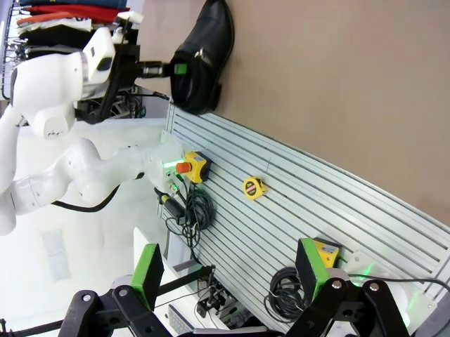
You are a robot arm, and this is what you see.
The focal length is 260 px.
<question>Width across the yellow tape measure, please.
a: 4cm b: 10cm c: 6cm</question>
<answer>c</answer>
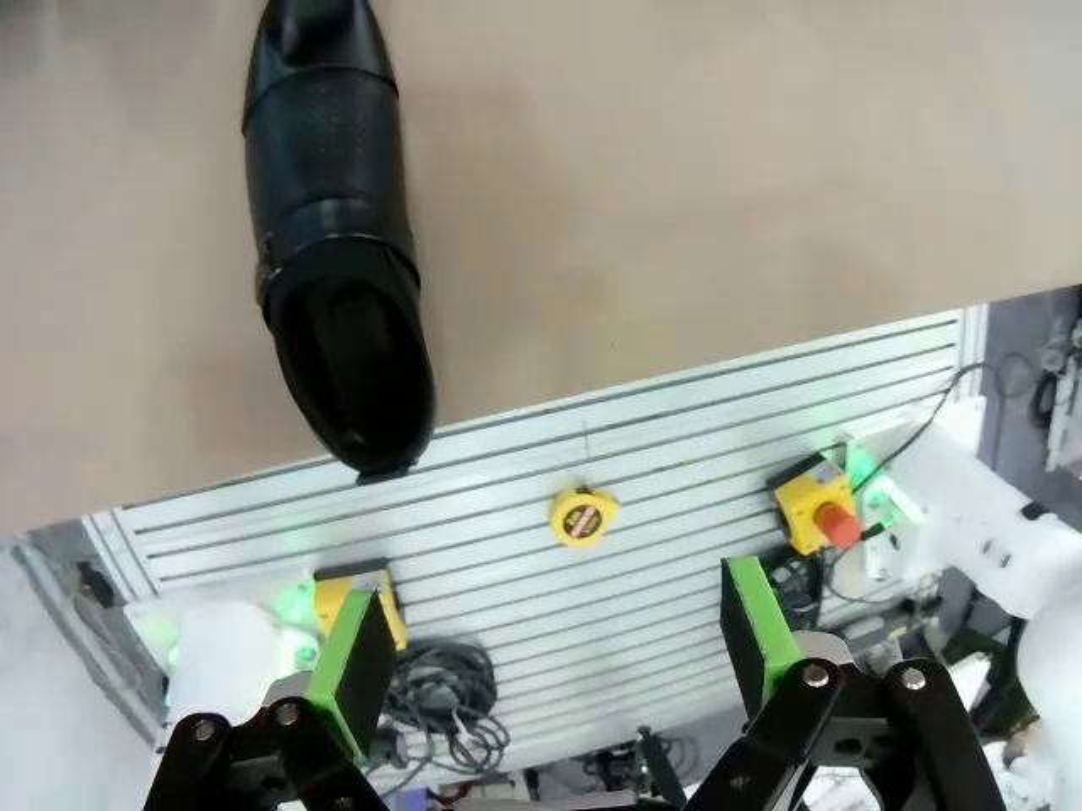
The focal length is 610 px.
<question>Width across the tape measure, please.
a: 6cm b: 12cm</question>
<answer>a</answer>
